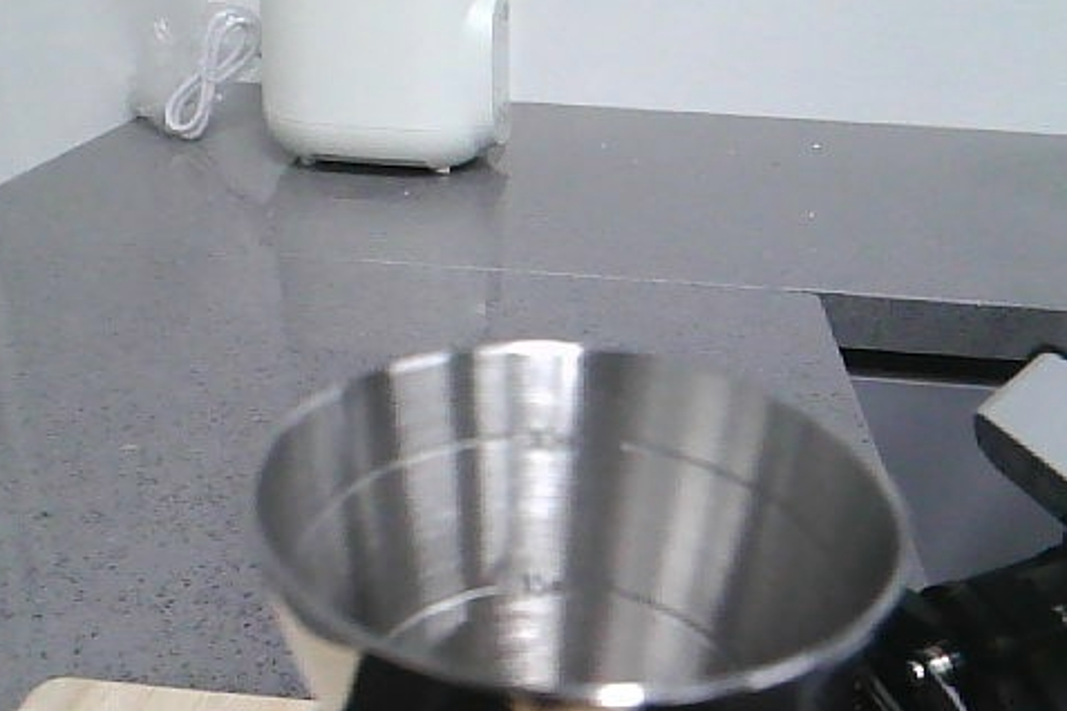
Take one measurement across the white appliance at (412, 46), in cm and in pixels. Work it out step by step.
True size ≈ 19.0 cm
Opposite edges: (262, 46), (506, 46)
Apparent size = 506 − 262 = 244 px
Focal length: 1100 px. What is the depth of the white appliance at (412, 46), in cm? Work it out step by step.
Distance from the camera = focal length × true size ÷ apparent size = 1100 × 19.0 ÷ 244 = 85.7 cm
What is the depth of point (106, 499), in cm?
45.0
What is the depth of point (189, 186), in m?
0.839
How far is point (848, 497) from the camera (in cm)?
9.6
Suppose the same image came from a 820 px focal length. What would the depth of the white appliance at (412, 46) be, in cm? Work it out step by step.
Distance from the camera = focal length × true size ÷ apparent size = 820 × 19.0 ÷ 244 = 63.9 cm
